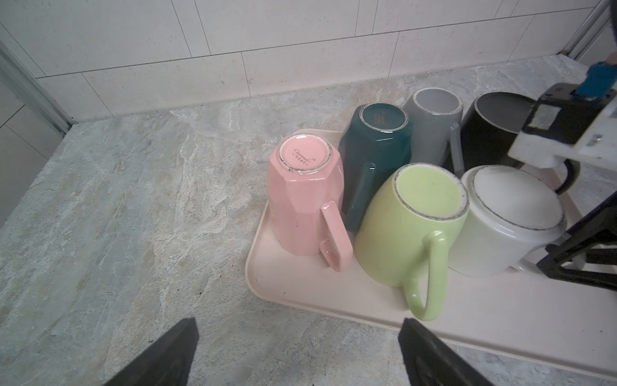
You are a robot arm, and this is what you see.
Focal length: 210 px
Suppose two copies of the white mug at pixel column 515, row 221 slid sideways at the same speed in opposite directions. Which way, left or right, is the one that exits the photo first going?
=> right
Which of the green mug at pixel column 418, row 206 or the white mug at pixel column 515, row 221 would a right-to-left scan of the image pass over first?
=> the white mug
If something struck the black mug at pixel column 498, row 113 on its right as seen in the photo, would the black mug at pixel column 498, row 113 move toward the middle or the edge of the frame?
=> the middle
